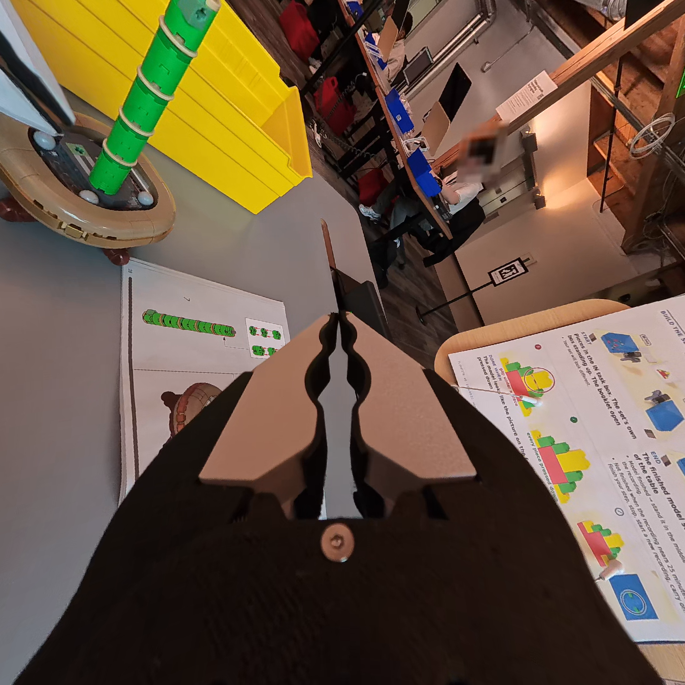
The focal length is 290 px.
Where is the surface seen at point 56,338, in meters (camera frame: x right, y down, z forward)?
(-0.187, -0.002, 0.188)

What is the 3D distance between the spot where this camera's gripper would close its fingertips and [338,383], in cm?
26.5

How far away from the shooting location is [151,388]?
0.711ft

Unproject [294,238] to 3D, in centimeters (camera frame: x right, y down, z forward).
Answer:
(-7.8, -16.9, 46.8)

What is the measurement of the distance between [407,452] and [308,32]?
4913 mm

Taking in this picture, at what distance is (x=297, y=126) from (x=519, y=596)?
1.667ft

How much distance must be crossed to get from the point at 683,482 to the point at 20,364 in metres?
0.528

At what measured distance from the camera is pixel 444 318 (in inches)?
168.33

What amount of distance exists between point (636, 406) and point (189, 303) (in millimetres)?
460

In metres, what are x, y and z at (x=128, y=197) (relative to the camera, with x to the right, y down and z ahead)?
(-0.155, -0.105, 0.209)

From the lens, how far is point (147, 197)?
0.220 metres

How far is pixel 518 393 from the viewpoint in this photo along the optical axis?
0.334 metres

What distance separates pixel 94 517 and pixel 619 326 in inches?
19.65

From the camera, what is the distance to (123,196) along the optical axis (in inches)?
8.08

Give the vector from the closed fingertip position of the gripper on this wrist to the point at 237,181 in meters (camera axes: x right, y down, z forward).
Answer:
(-0.129, -0.187, 0.204)

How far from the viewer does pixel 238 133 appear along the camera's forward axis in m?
0.305

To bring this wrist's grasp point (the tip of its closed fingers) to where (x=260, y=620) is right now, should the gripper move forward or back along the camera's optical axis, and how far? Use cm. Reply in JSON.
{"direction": "back", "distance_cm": 11.1}

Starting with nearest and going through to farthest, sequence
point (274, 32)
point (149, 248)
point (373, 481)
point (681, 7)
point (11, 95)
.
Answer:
point (373, 481)
point (11, 95)
point (149, 248)
point (681, 7)
point (274, 32)

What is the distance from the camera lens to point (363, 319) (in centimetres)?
48.3

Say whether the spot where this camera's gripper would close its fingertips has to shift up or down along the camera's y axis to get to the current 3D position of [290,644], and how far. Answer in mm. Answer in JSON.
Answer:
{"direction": "down", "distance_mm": 55}

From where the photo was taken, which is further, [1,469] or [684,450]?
[684,450]

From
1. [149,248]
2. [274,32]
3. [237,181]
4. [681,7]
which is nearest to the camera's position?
[149,248]

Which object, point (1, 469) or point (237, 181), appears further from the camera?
point (237, 181)

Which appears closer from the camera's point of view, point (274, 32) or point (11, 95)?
point (11, 95)

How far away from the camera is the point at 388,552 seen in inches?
1.93

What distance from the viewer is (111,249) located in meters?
0.225

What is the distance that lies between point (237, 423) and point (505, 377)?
34.8 centimetres
